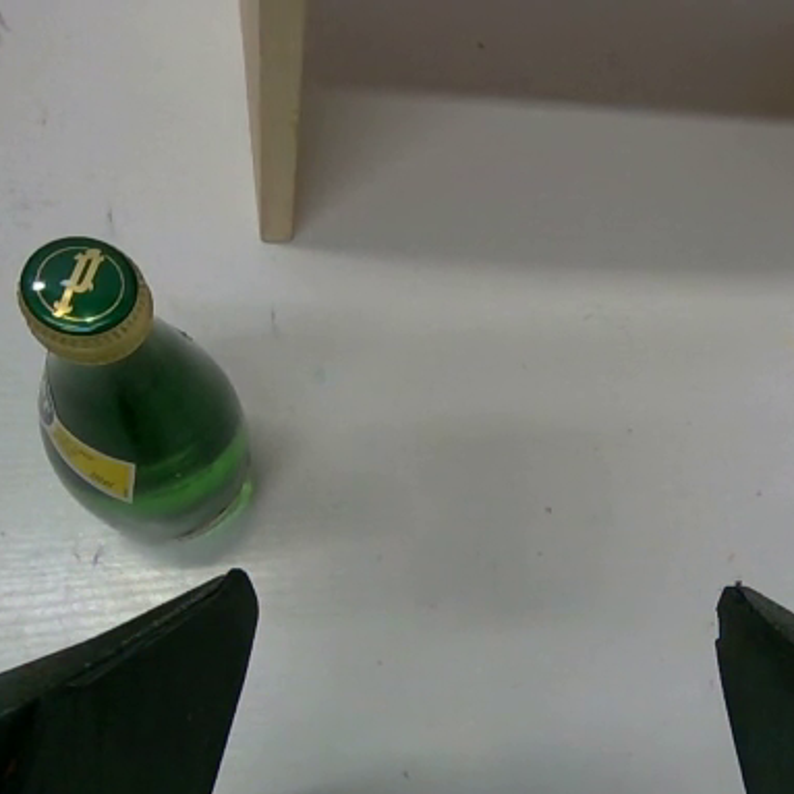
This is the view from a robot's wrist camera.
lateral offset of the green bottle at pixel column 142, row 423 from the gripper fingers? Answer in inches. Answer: Looks like 4.1 inches left.
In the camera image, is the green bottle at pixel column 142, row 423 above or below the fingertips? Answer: The green bottle at pixel column 142, row 423 appears above the fingertips in the camera image.
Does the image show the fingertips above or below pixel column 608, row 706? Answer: The fingertips appear above pixel column 608, row 706 in the image.
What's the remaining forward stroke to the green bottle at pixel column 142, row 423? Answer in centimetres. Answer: About 8.7 centimetres.
